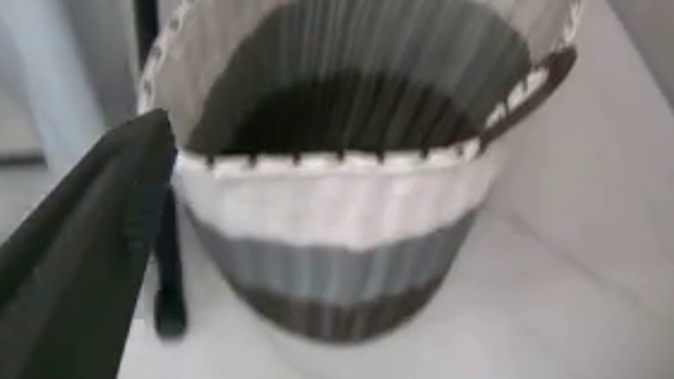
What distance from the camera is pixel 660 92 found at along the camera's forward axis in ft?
4.41

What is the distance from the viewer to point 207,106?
83.5 centimetres

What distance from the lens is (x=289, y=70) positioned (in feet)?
3.33

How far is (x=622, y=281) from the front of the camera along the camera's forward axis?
1.13 meters

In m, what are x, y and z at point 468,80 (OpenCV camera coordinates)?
(0.185, -0.151, 1.055)

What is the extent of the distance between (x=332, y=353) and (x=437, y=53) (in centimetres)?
42.2

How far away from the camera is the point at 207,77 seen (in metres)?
0.82

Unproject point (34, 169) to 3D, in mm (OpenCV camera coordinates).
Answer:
(-413, -30, 1110)

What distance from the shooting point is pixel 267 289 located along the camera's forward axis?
846mm

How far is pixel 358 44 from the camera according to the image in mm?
1040

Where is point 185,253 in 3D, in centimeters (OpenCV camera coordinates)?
(-19.8, 8.4, 106.7)

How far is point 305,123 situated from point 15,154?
0.41 m

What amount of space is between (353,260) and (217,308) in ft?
1.08

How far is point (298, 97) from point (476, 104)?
244mm

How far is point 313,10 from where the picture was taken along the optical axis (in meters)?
0.96

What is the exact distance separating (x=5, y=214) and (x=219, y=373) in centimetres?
35.9

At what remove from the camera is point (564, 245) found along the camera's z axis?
3.783ft
